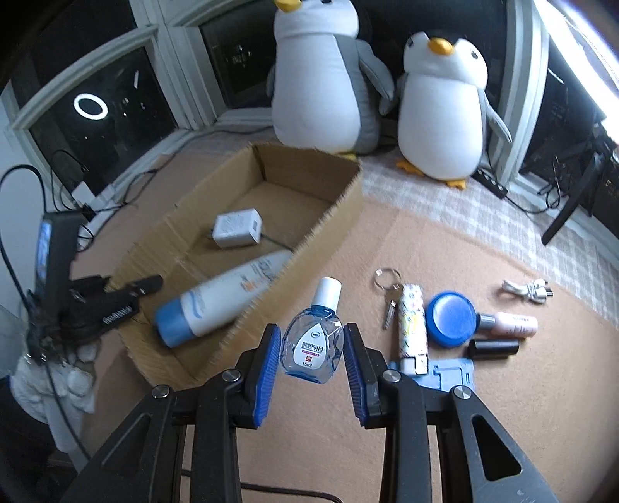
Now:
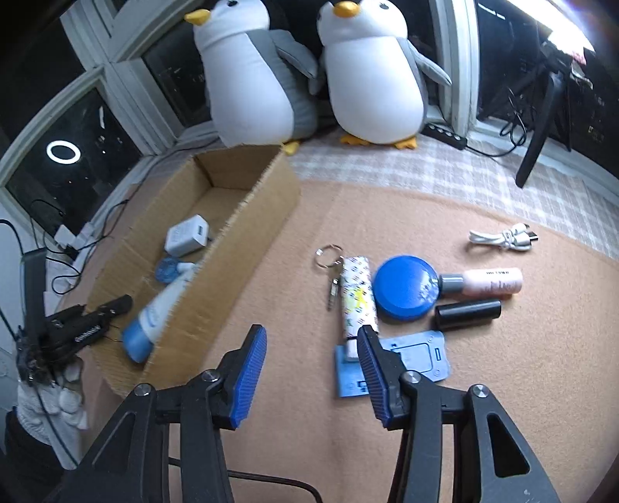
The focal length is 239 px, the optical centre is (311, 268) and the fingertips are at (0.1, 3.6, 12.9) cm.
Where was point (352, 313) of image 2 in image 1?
[409, 336]
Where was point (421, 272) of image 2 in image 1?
[465, 309]
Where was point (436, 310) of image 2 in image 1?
[472, 342]
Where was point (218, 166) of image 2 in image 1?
[277, 161]
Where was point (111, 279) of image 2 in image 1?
[143, 255]
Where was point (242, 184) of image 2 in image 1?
[298, 185]
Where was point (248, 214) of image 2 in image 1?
[329, 226]
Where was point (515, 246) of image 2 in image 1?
[535, 298]
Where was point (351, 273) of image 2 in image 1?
[409, 299]
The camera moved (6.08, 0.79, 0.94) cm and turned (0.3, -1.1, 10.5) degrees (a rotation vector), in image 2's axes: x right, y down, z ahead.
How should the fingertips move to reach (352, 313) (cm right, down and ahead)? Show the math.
Match in image 1: (409, 336)
Lens distortion: too large to triangulate
Estimated depth ~ 16.0 cm
Right of the camera = (x - centre x) * depth / focal length = (352 - 311) * 16.0 / 239 = 2.7 cm
Down from the camera = (y - centre y) * depth / focal length = (313 - 268) * 16.0 / 239 = 3.0 cm
Offset = (right, down, depth) - fingertips = (2.7, 3.0, 16.0) - (0.1, 3.6, 12.9) = (2.6, -0.6, 3.1) cm
Between the fingers? no
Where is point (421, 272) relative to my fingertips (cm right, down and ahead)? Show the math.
Match in image 1: (465, 309)
Lens distortion: too large to triangulate
Estimated depth ~ 16.3 cm
Right of the camera ~ 8.1 cm
Down from the camera ~ 0.3 cm
Offset = (right, down, depth) - fingertips = (8.1, 0.3, 16.3) - (0.1, 3.6, 12.9) = (8.0, -3.3, 3.4) cm
Between the fingers? no
